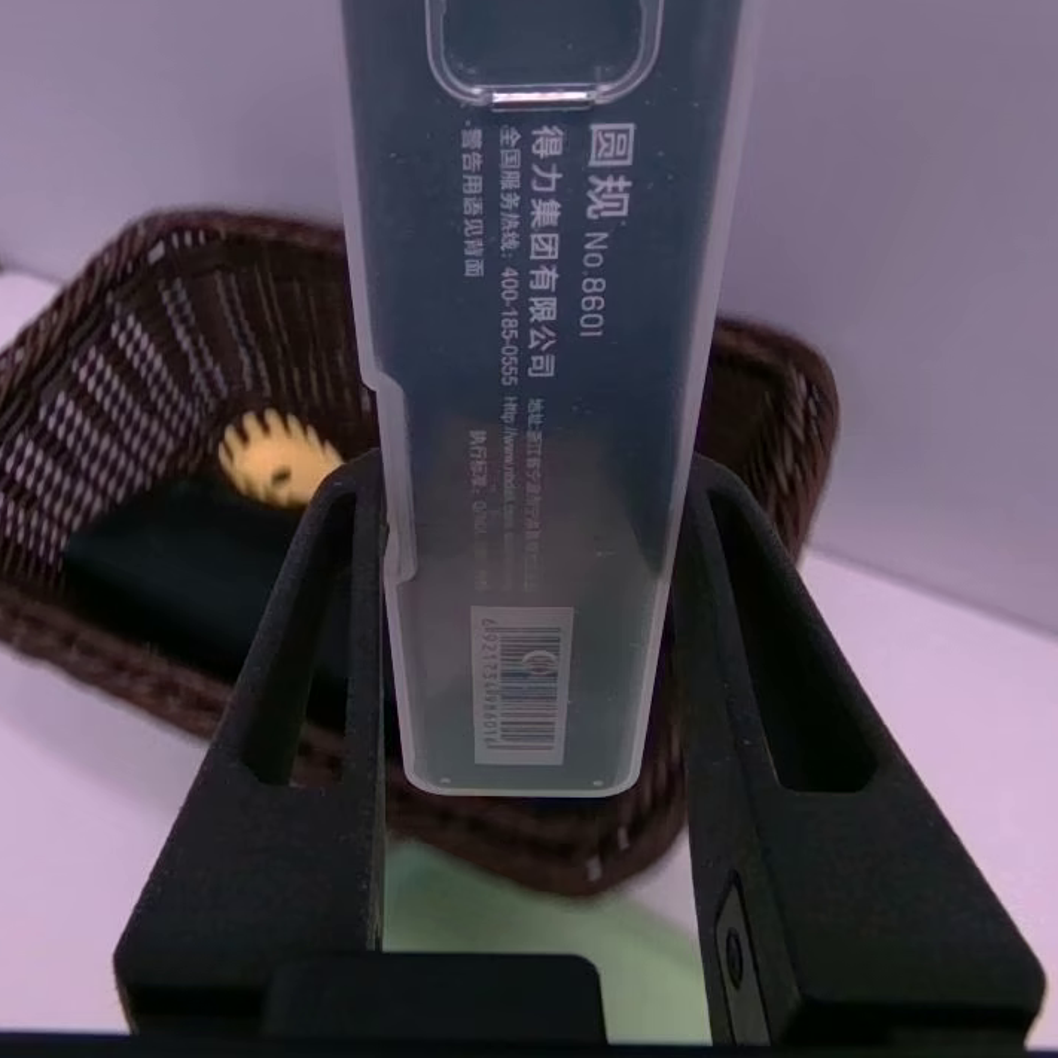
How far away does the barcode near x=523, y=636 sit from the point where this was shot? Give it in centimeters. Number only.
12.0
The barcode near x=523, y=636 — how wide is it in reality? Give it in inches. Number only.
0.5
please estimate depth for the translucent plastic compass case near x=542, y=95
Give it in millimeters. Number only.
80
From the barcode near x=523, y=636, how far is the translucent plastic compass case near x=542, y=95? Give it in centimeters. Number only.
6.4
